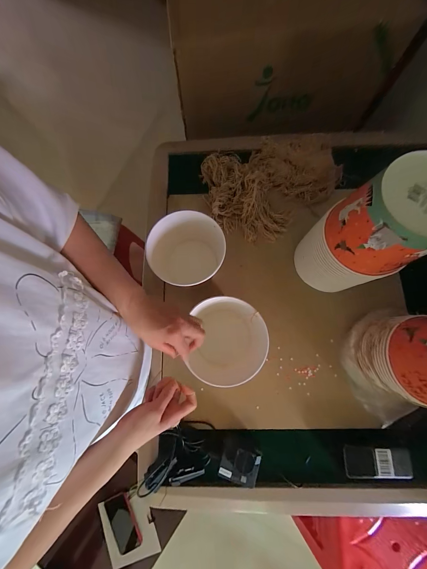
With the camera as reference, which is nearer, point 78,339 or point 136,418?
point 78,339

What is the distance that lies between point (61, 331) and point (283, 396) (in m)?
0.485

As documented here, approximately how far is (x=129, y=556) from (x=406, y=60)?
183.4 centimetres

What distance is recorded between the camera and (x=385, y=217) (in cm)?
29.7

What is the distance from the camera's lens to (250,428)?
1.685 ft

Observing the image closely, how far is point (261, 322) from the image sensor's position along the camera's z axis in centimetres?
43.3

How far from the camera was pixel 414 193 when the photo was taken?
11.91 inches

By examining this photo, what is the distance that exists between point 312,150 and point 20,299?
71.5cm

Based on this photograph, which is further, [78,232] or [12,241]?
[78,232]

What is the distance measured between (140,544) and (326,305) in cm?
95.1

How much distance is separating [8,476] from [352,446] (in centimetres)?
57.3

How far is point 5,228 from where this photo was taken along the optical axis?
0.197 metres

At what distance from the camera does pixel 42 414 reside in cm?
21.3

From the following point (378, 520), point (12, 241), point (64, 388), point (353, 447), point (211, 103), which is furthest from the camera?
point (211, 103)

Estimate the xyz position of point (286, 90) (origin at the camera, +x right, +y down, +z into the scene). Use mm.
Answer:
(222, -592, 679)

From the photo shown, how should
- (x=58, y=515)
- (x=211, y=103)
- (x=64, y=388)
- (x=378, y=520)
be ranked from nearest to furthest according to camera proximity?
1. (x=64, y=388)
2. (x=58, y=515)
3. (x=378, y=520)
4. (x=211, y=103)

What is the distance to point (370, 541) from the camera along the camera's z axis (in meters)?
0.626

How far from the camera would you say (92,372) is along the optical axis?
0.893ft

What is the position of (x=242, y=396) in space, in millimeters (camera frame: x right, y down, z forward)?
(67, 261, 531)

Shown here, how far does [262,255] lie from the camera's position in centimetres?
59.1

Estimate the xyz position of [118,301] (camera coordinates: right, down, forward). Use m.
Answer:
(-0.145, 0.025, 0.340)

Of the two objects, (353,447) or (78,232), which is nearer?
(78,232)

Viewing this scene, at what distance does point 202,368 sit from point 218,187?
448 millimetres
